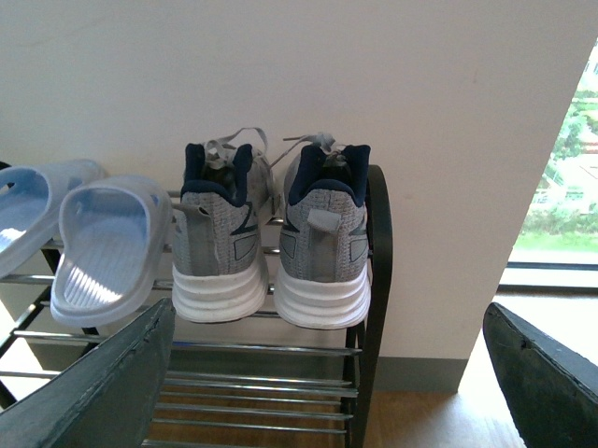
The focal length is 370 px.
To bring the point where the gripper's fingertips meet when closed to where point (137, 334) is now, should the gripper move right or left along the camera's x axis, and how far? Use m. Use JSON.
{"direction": "left", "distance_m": 0.043}

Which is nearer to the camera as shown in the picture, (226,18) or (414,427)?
(226,18)

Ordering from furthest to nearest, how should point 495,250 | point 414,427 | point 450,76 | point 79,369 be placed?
point 414,427 → point 495,250 → point 450,76 → point 79,369

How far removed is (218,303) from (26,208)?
11.55 inches

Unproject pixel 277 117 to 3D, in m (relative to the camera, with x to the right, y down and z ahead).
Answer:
(-0.026, -0.136, 0.455)

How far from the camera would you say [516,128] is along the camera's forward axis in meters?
0.45

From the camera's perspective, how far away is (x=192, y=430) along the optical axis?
727 millimetres

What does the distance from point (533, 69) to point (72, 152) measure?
0.58 meters

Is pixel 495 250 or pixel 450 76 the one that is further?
pixel 495 250

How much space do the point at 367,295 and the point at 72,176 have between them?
359mm

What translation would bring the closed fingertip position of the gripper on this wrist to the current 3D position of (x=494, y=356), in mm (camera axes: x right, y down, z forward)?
(41, 10, -8)

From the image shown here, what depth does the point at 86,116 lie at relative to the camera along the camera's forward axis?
1.538 ft

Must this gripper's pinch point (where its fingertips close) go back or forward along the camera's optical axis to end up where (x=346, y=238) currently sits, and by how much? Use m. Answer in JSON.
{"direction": "forward", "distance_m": 0.167}

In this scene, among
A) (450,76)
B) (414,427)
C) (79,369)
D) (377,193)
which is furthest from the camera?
(414,427)

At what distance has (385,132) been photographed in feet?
1.50

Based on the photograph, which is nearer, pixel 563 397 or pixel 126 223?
pixel 563 397

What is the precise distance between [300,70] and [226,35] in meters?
0.09

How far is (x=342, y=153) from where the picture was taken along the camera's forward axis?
29.4 centimetres

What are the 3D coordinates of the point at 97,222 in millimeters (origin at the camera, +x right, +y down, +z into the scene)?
(-207, -6, 380)

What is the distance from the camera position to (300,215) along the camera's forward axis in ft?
0.89

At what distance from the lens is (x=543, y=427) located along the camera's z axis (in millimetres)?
77

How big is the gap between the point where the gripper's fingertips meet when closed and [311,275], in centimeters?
18.2

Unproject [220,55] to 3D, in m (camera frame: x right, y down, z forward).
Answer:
(-0.090, -0.198, 0.422)

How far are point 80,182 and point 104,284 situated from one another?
0.589 ft

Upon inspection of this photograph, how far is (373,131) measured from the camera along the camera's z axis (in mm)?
458

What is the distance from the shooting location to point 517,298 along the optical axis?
937 millimetres

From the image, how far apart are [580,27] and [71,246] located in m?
0.57
